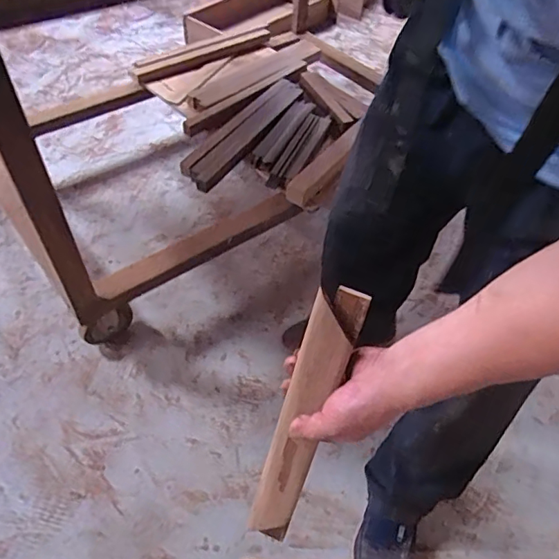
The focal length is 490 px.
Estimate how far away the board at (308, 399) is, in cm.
50.3
